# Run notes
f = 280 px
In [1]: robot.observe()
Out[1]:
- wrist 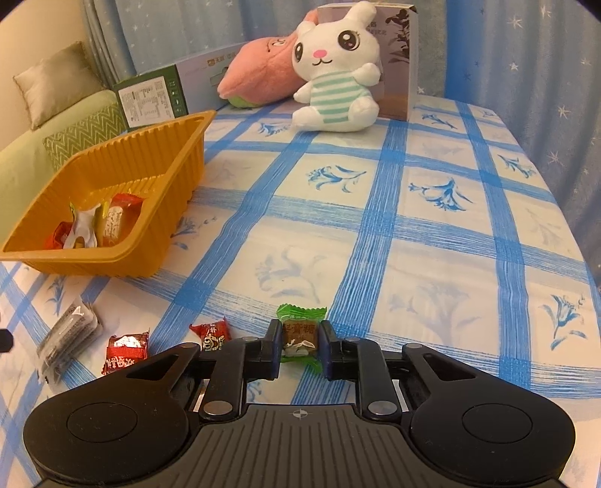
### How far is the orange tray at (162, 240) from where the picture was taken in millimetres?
218mm

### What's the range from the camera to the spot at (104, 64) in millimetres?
910mm

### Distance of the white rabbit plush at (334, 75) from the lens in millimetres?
287mm

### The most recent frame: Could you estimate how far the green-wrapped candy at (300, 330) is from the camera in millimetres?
133mm

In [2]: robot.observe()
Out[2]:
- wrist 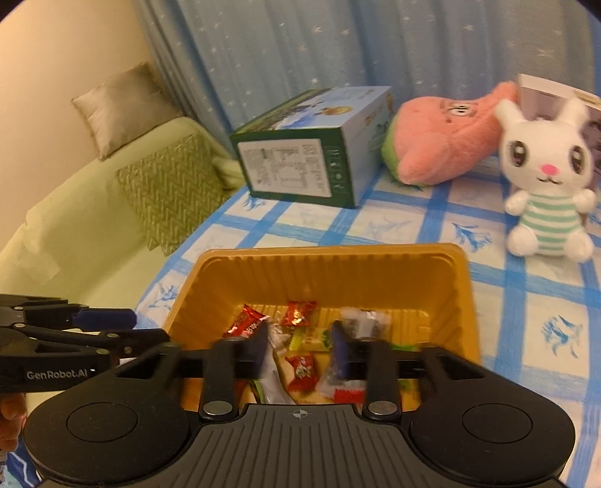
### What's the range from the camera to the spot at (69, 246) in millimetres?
881mm

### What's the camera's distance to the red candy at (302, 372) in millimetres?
230mm

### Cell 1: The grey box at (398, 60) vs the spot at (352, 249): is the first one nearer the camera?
no

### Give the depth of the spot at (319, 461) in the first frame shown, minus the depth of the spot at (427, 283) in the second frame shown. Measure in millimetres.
-193mm

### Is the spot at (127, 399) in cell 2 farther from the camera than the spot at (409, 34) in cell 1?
no

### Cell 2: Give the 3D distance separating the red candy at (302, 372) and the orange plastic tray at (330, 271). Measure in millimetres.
96mm

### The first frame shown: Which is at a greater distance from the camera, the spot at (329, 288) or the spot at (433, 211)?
the spot at (433, 211)

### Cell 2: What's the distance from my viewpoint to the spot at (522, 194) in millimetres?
240mm

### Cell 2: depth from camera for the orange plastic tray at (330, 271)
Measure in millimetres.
261mm

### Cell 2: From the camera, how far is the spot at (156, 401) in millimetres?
55mm

